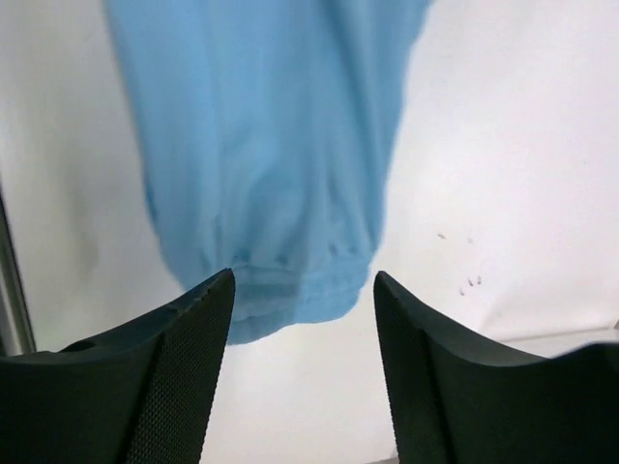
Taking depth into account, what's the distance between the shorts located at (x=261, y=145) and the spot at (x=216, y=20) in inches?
3.2

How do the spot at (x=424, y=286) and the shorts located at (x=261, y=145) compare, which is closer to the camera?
shorts located at (x=261, y=145)

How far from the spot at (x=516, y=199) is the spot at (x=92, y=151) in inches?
14.3

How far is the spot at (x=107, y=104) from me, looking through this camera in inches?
9.2

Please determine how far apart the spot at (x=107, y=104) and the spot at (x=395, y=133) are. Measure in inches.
7.9

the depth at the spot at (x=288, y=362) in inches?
14.9

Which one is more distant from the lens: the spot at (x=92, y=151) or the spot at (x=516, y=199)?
spot at (x=516, y=199)

